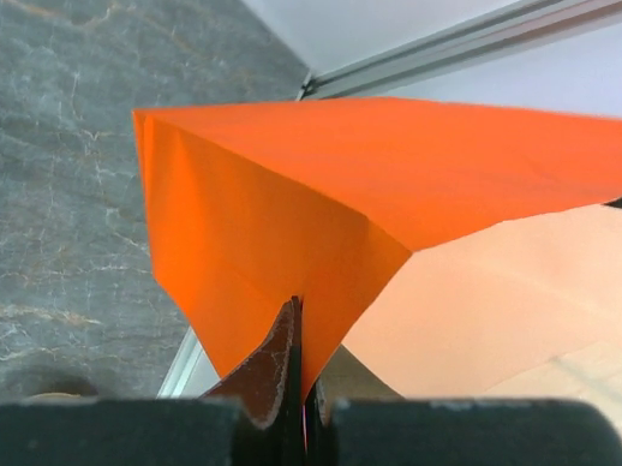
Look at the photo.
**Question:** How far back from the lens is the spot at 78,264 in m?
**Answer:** 0.413 m

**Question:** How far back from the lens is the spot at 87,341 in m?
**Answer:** 0.417 m

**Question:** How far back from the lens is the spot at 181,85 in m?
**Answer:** 0.475 m

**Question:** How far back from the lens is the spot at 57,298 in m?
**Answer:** 0.402 m

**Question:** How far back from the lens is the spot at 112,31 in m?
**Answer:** 0.431 m

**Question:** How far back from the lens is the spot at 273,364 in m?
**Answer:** 0.095 m

